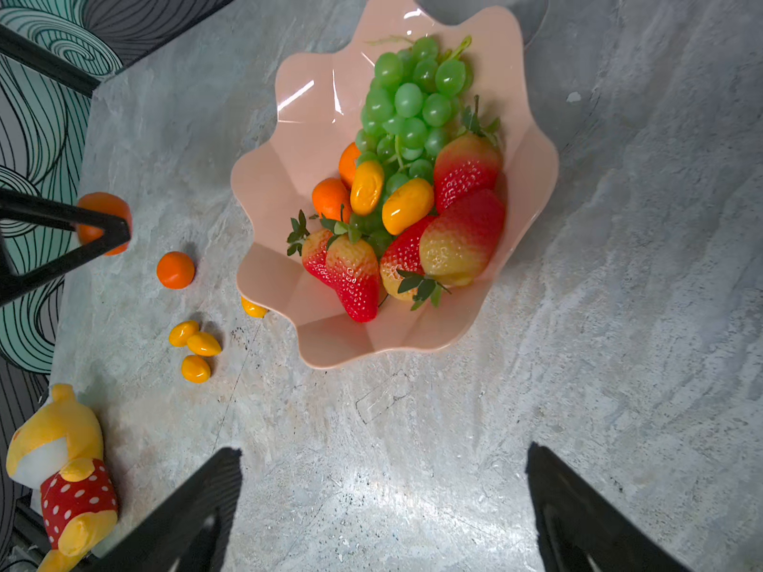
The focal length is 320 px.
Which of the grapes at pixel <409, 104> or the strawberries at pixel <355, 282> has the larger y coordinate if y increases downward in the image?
the strawberries
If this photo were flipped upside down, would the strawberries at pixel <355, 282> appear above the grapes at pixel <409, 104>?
yes
